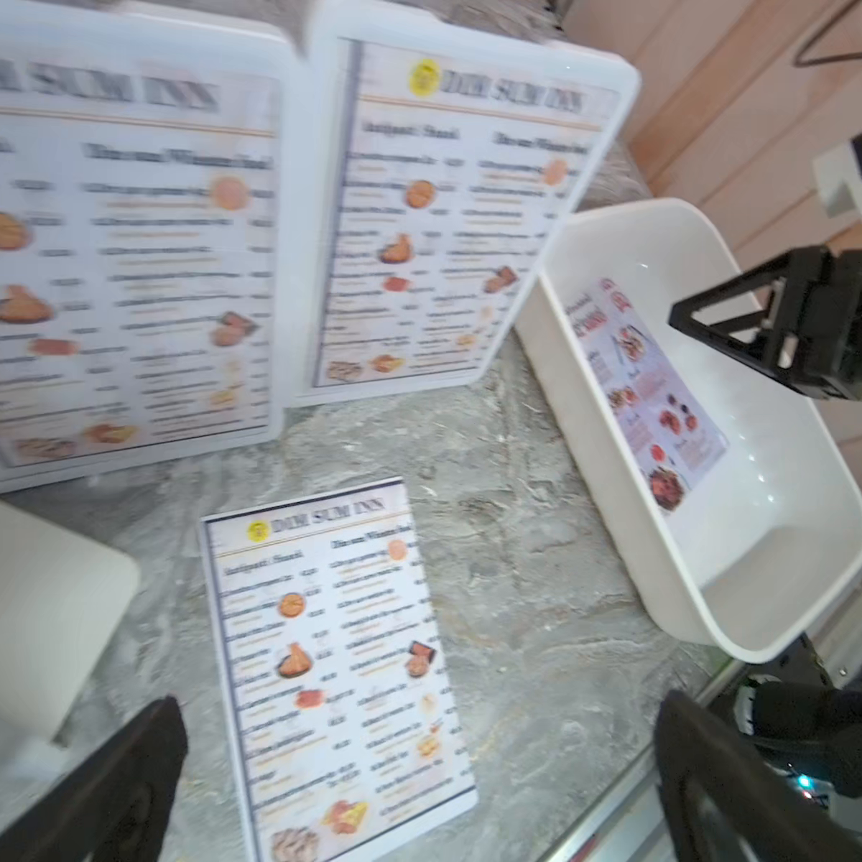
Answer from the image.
Straight-line range from the fingertips to the old menu located at [350, 752]: 24cm.
The side offset from the fingertips to the menu holder located at [19, 207] works out to 14cm left.
From the wrist cam's viewpoint, getting the tool on the menu holder located at [19, 207] means going up.
The menu holder located at [19, 207] appears at a camera distance of 16cm.
